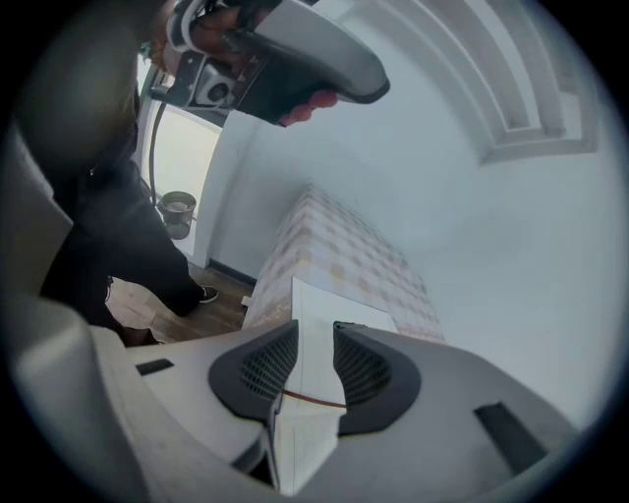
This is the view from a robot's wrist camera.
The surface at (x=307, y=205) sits 40.0 centimeters from the camera.
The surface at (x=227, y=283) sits 91.5 centimeters from the camera.
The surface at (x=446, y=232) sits 58.6 centimeters from the camera.
